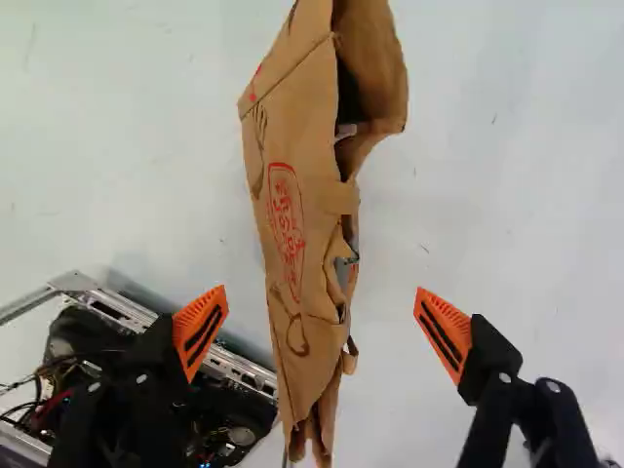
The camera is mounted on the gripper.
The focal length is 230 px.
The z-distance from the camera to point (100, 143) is 429 millimetres.
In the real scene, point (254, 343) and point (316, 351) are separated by 409 millimetres, point to point.
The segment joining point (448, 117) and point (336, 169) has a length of 379 millimetres.
